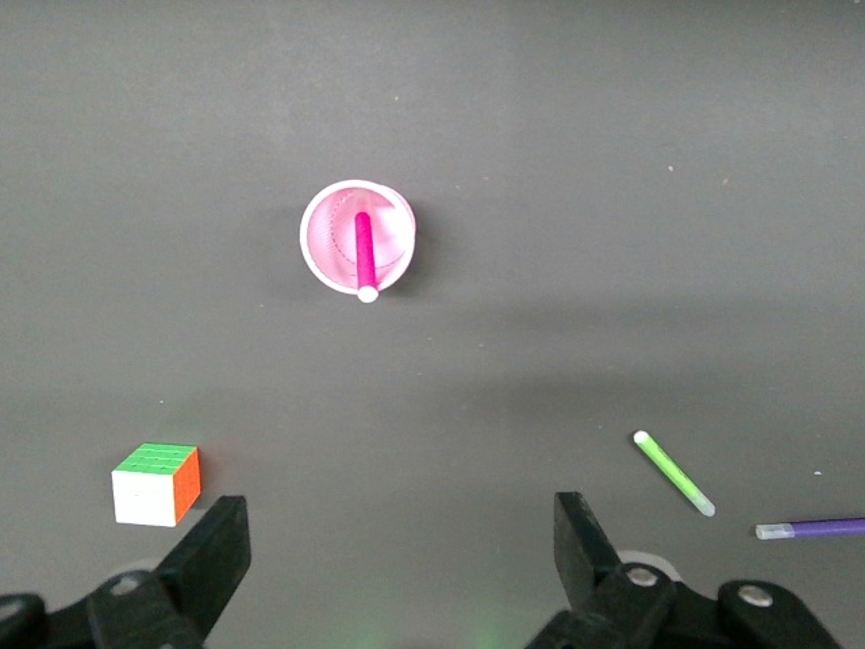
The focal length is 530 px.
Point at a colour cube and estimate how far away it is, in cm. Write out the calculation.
Pixel: (158, 483)
Endpoints: (156, 444), (156, 525)
Apparent span = 525 - 444 = 81 px
Physical span: about 8.4 cm
Depth = focal length * physical span / apparent span = 530 * 8.4 / 81 = 55.0 cm
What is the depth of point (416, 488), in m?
0.58
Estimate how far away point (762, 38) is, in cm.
46.1
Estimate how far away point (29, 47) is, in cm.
46.5
